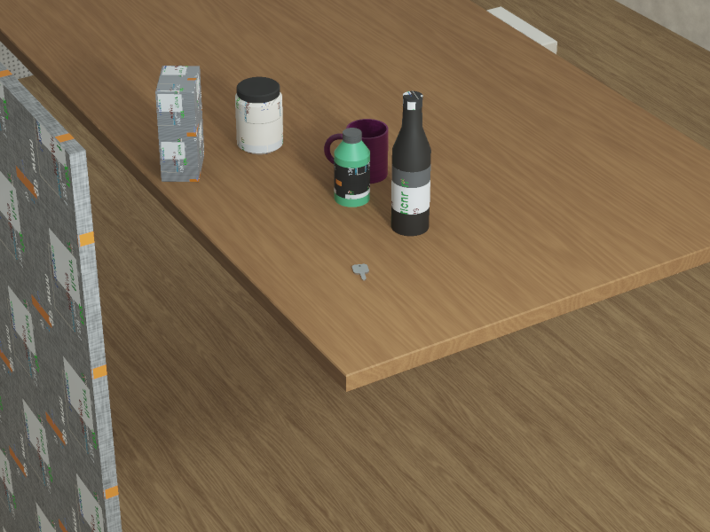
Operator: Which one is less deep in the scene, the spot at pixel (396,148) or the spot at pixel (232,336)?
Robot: Closer: the spot at pixel (396,148)
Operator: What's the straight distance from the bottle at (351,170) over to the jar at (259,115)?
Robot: I'd say 0.23m.
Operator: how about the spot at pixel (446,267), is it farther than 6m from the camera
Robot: no
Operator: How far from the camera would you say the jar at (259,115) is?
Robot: 2.86m or so.
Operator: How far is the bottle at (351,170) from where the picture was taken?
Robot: Roughly 2.72m from the viewpoint.
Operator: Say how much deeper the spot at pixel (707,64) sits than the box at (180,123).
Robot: 2.40m, approximately.
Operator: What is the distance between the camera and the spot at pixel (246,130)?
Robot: It's roughly 2.88m from the lens.
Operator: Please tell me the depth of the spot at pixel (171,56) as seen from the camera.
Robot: It's about 3.23m away.
